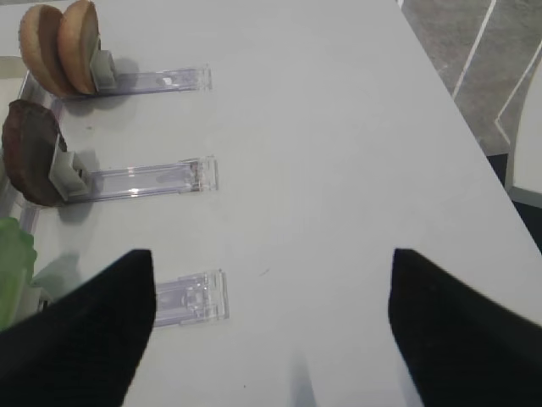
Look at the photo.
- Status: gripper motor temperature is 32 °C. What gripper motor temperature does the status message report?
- The reported gripper motor temperature is 32 °C.
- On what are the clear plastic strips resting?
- On a white tabletop.
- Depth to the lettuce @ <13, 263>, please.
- About 11.1 inches.
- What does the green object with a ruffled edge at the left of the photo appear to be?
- A piece of imitation lettuce.
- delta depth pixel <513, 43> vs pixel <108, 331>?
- 62.1 inches.
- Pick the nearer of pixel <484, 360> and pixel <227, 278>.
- Pixel <484, 360>, I think.
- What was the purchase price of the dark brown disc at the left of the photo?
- The price of the dark brown disc cannot be determined from the photo.
